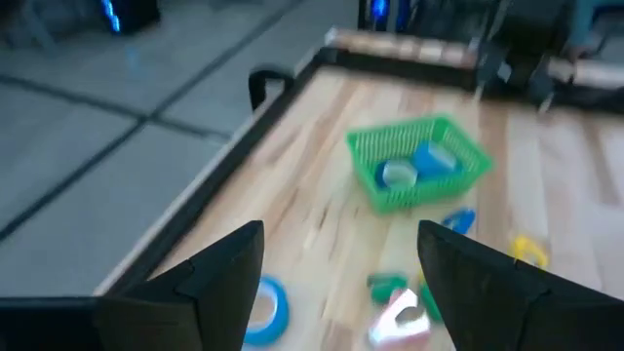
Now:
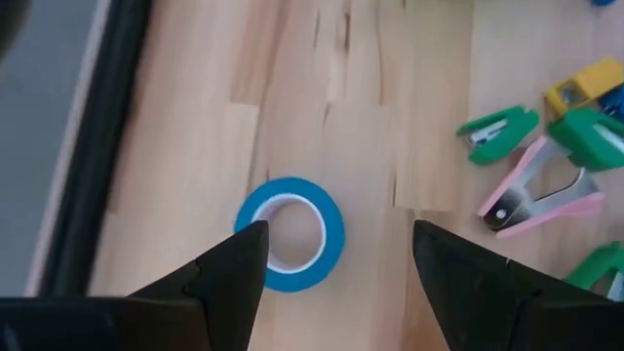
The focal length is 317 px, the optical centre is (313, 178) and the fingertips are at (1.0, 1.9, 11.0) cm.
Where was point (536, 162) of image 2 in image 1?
[402, 305]
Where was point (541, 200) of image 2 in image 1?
[401, 327]
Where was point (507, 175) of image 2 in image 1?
[385, 311]
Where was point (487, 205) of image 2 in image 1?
[372, 325]
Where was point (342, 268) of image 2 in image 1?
[281, 344]
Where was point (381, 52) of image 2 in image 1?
[337, 233]
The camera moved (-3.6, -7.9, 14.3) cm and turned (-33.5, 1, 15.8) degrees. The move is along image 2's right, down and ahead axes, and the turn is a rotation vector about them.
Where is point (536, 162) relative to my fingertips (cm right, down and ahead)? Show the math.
Same point in image 1: (402, 305)
Lens distortion: small
With the camera's turn undone = (402, 305) rotated by (33.5, -1, -15.8) degrees = (398, 87)
Shift in x = 398 − 536 = -138 px
Pixels from centre = 398 − 313 = 85 px
Depth = (focal length × move right − pixels from centre × move ahead) / shift = (317 × (-3.6) − 85 × 14.3) / (-138) = (-1141.2 − 1215.5) / (-138) = -2356.7 / (-138) = 17.1 cm
Right of the camera ≈ 12.2 cm
Down from the camera ≈ -0.9 cm
From the fingertips = (right, down, depth) − fingertips = (12.2, -0.9, 17.1) − (1.0, 1.9, 11.0) = (11.2, -2.8, 6.1) cm
Between the fingers? no
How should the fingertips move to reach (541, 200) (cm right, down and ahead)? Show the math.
Same point in image 1: (401, 327)
Lens distortion: small
With the camera's turn undone = (401, 327) rotated by (33.5, -1, -15.8) degrees = (399, 107)
Shift in x = 399 − 541 = -142 px
Pixels from centre = 399 − 313 = 86 px
Depth = (focal length × move right − pixels from centre × move ahead) / shift = (317 × (-3.6) − 86 × 14.3) / (-142) = (-1141.2 − 1229.8) / (-142) = -2371 / (-142) = 16.7 cm
Right of the camera ≈ 12.2 cm
Down from the camera ≈ 1.2 cm
From the fingertips = (right, down, depth) − fingertips = (12.2, 1.2, 16.7) − (1.0, 1.9, 11.0) = (11.2, -0.7, 5.7) cm
Between the fingers? no
